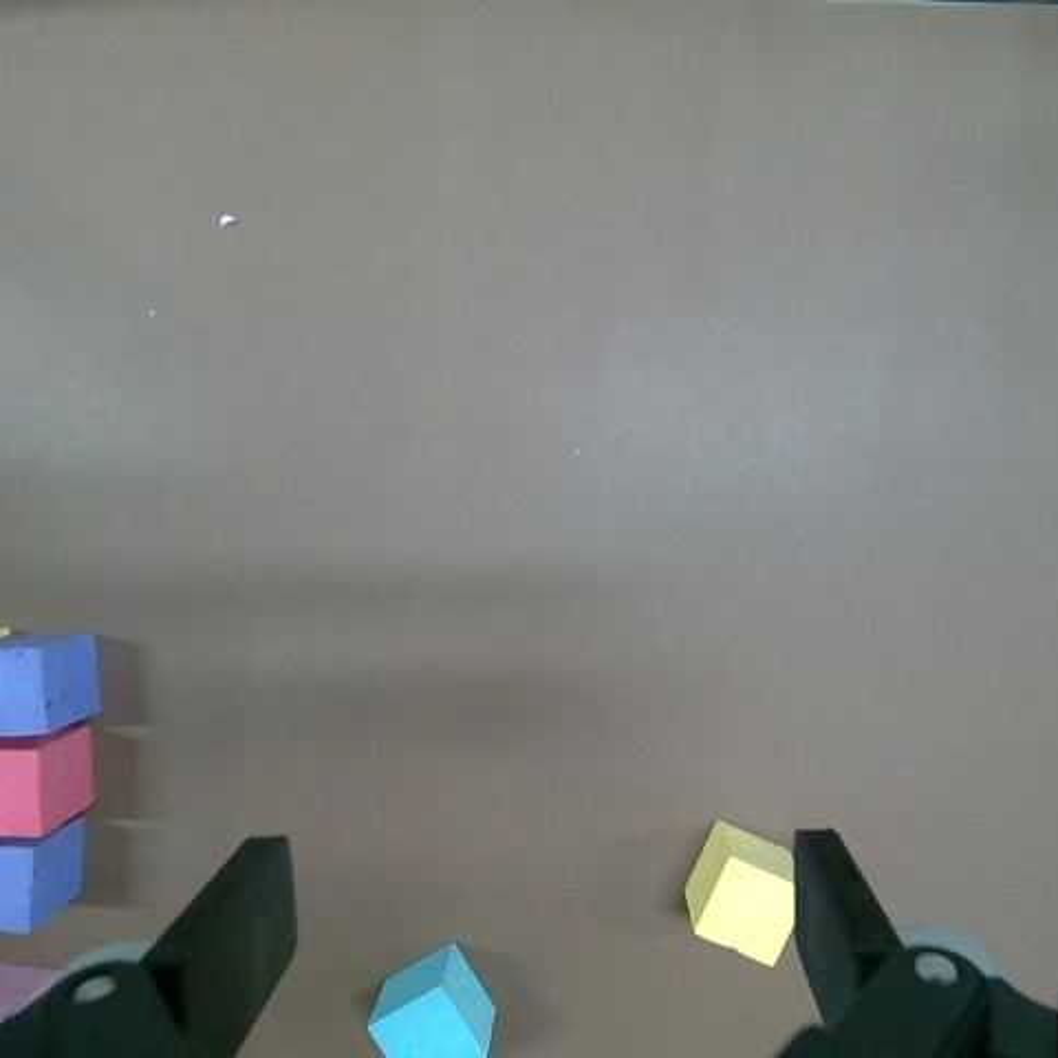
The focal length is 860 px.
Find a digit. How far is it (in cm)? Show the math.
Location: (16, 785)
Edges: (20, 739), (23, 838)
Apparent size = √((23 − 20)² + (838 − 739)²) = 99 px
Actual size ≈ 6.6 cm
Depth = focal length × actual size ÷ apparent size = 860 × 6.6 ÷ 99 = 57.3 cm
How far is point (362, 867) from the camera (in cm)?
62.4
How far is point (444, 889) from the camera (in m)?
0.625
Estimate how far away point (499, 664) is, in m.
0.614
